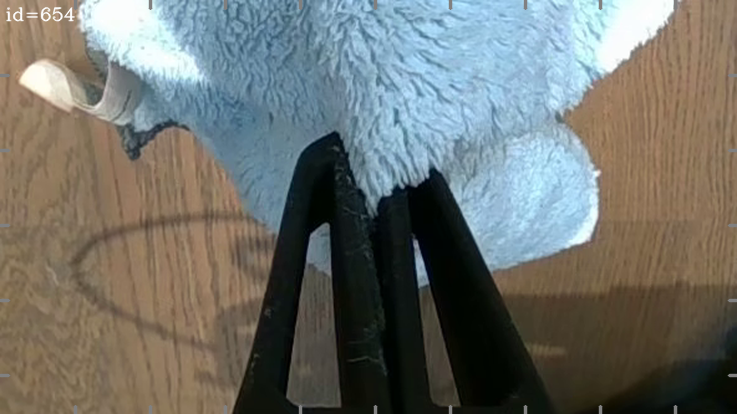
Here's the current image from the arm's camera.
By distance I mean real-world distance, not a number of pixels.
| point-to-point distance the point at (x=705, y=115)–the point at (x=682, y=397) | 22 cm. |
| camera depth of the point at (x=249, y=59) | 14 cm. |
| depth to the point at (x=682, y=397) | 60 cm. |
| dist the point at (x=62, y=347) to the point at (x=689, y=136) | 43 cm. |
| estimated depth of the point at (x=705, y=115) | 50 cm. |
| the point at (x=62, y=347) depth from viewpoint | 55 cm. |
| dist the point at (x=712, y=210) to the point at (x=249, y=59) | 46 cm. |
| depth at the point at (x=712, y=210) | 53 cm. |
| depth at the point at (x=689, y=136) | 50 cm. |
